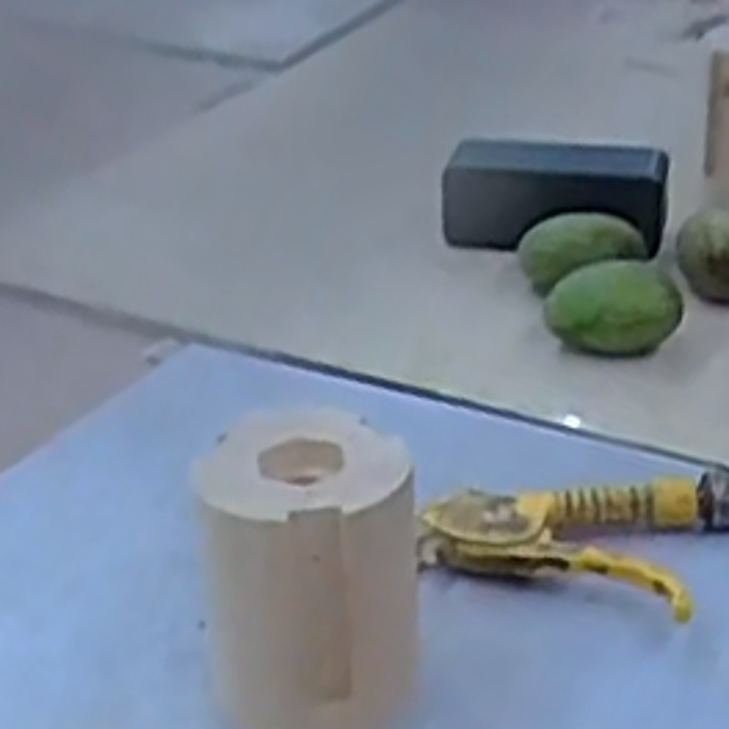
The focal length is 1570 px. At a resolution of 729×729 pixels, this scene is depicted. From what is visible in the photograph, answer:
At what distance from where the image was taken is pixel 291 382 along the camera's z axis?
807 mm

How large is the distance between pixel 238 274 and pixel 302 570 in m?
0.406

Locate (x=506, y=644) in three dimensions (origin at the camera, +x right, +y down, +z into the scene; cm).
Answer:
(5.5, 10.9, 60.5)

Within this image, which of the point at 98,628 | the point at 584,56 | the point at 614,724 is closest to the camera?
the point at 614,724

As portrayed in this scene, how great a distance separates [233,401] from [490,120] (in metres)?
0.608

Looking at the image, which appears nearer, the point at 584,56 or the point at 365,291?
the point at 365,291

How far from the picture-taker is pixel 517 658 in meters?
0.597

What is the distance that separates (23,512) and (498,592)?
8.93 inches

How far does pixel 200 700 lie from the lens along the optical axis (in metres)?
0.586

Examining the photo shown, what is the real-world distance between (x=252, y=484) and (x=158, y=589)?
0.128m

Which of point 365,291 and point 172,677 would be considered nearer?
point 172,677

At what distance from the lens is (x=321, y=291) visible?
0.901 meters

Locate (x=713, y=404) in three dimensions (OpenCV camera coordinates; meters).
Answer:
(0.171, 0.020, 0.768)

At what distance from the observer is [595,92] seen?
50.81 inches

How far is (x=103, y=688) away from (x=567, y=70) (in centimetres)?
82.8

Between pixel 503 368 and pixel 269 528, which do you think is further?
pixel 503 368

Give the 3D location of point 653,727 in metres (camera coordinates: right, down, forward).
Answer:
(0.107, 0.134, 0.575)

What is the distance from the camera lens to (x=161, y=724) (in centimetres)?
57.8

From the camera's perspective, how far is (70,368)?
0.860 metres

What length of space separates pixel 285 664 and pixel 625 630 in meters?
0.150

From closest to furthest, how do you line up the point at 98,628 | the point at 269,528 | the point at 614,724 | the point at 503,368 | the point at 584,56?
the point at 269,528 < the point at 614,724 < the point at 98,628 < the point at 503,368 < the point at 584,56

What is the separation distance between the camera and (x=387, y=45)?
4.359 feet

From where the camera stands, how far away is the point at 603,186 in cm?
87.5
